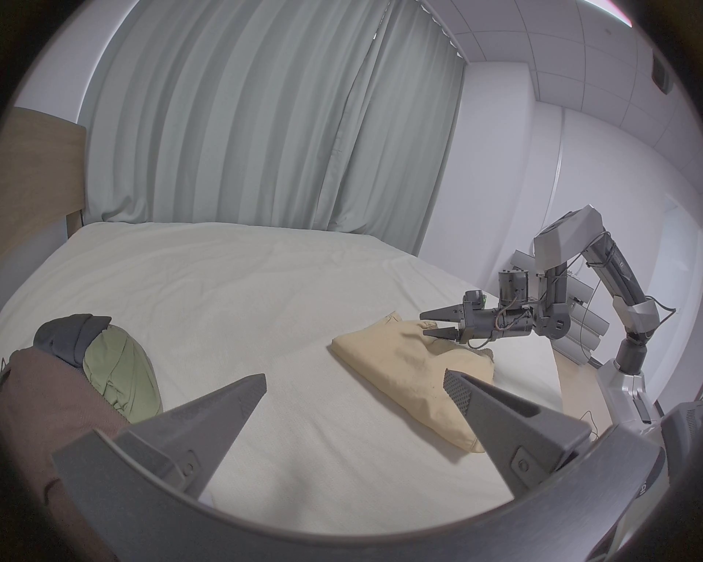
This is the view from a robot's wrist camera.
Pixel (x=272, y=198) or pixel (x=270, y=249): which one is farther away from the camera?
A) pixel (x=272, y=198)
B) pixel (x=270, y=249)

A)

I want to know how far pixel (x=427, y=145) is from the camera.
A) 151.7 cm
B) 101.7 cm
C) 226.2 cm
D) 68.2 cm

A)

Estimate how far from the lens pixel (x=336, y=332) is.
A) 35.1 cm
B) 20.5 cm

A)

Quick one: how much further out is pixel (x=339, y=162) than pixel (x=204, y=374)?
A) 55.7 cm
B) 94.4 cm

B)

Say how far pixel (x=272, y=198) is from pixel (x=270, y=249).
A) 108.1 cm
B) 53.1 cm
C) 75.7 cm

B)

